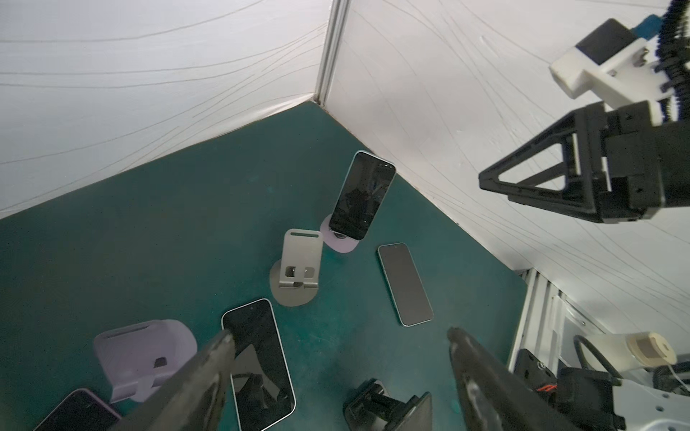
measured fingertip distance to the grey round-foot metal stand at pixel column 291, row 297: 33 cm
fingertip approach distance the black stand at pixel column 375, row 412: 10 cm
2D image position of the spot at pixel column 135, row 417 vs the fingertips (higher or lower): Lower
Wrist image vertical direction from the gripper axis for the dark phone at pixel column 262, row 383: Down
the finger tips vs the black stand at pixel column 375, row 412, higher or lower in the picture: Higher
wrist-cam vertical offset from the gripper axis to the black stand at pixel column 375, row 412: Down: 26 cm
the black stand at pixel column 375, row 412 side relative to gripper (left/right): Right
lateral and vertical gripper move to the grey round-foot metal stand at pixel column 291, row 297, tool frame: Left: 8 cm / down: 22 cm
